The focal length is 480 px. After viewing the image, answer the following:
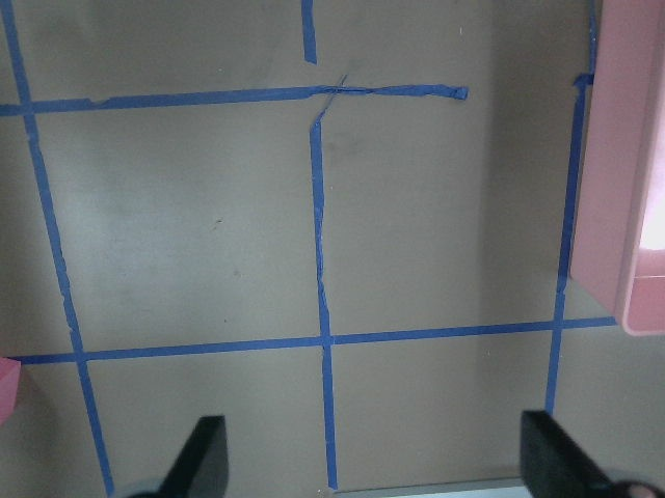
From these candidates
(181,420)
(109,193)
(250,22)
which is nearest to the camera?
(250,22)

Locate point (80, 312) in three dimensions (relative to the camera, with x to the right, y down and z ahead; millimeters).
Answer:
(-247, 61, 470)

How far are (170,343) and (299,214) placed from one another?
0.186 meters

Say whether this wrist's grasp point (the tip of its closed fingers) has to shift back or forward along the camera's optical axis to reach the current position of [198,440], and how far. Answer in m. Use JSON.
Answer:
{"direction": "back", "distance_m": 0.032}

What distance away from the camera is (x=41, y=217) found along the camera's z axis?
441mm

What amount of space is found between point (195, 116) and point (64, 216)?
154 mm

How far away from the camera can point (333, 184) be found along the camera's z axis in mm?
445

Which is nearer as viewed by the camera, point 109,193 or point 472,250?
point 109,193

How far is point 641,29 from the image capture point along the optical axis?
1.186 ft

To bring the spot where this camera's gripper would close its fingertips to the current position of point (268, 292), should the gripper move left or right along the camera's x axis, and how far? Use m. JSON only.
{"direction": "left", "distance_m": 0.076}

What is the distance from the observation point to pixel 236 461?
529mm

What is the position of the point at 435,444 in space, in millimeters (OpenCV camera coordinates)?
(113, 215, 535)

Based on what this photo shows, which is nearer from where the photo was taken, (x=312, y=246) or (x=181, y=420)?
(x=312, y=246)

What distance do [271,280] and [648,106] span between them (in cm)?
34.3

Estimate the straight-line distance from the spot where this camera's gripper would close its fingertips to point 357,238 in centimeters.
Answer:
30.9

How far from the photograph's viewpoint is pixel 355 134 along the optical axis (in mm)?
433

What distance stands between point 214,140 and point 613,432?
1.742ft

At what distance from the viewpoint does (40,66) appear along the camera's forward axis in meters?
0.404

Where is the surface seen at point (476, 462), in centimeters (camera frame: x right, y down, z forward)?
(16.1, 24.0, 54.5)

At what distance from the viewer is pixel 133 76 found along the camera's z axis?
41.0cm

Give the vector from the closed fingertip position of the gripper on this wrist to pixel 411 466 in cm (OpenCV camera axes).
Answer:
(7.6, 18.5, 38.1)

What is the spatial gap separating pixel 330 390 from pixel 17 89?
1.321ft

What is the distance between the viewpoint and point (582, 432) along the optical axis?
540 mm

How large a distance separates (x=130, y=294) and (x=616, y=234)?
43.9 centimetres

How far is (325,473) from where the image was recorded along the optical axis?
53.9 cm

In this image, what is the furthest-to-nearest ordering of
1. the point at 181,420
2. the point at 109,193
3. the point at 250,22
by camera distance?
1. the point at 181,420
2. the point at 109,193
3. the point at 250,22
